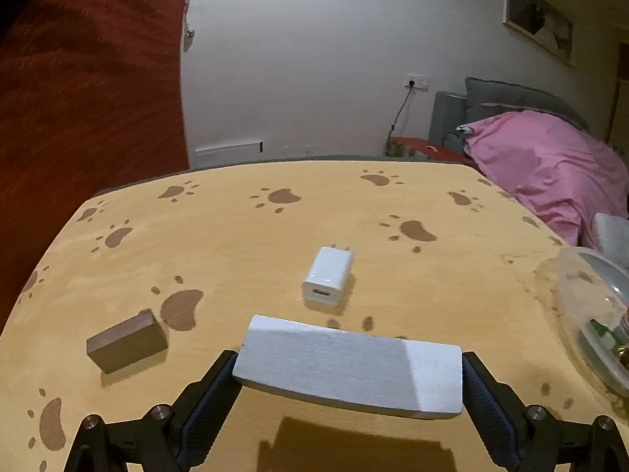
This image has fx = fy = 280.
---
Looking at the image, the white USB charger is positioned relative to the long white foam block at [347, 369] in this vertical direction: up.
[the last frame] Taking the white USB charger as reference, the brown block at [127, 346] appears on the left side in the photo.
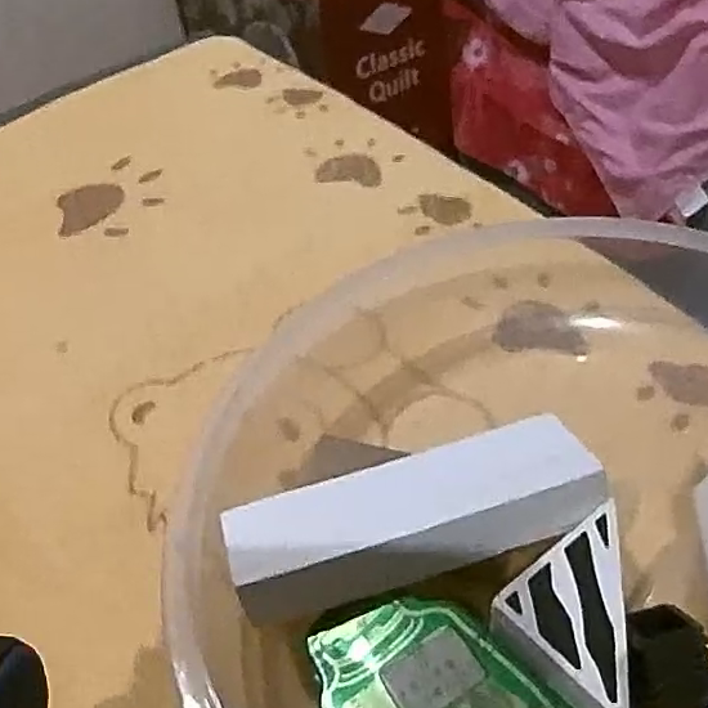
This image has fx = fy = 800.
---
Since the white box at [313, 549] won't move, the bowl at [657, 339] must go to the left in the image to meet it.
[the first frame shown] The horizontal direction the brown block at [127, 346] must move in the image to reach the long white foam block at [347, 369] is right.
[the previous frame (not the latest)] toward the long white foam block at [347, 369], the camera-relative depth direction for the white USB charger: closer
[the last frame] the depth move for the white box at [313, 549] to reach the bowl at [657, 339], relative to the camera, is farther
